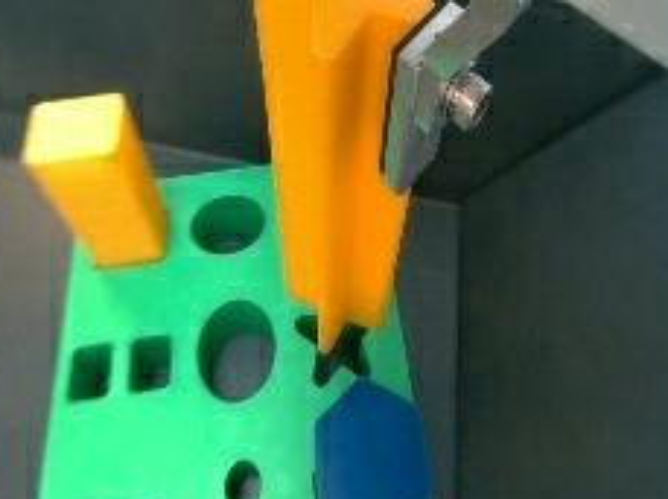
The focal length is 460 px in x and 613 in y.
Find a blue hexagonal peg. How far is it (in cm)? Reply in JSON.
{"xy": [374, 462], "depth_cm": 18.2}
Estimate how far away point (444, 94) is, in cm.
11.5
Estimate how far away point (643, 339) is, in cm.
25.5
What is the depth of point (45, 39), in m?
0.395
